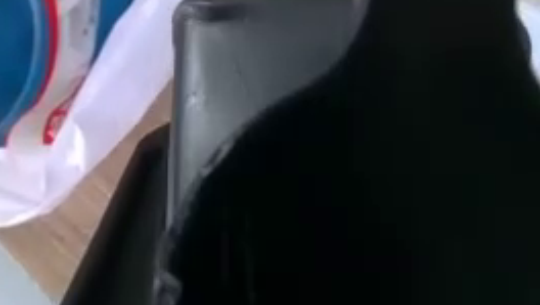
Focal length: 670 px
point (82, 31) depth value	27 centimetres.
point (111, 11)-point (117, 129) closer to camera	Point (117, 129).
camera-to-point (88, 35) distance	28 centimetres.
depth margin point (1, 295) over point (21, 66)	115 centimetres.
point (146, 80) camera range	23 centimetres.
